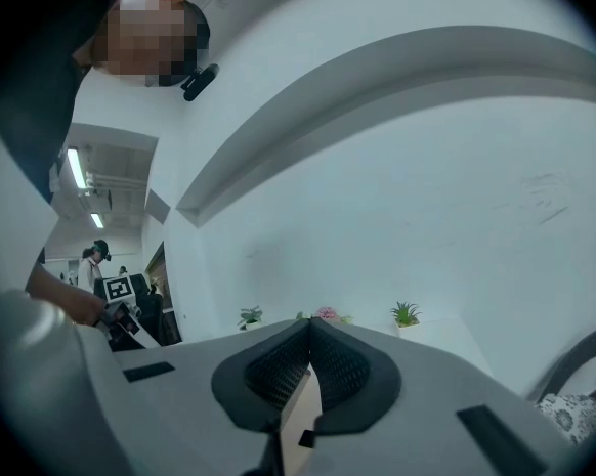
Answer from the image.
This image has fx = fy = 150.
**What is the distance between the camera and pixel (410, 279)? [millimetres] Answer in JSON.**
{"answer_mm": 327}

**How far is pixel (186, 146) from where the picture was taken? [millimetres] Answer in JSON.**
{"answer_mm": 863}

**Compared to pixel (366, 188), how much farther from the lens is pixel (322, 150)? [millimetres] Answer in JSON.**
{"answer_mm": 78}

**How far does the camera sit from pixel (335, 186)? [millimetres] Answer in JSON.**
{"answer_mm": 448}

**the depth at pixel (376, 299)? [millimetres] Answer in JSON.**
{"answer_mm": 375}

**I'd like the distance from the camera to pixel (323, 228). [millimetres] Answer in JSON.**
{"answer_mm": 472}

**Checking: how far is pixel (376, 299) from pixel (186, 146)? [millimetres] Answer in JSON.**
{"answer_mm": 1349}

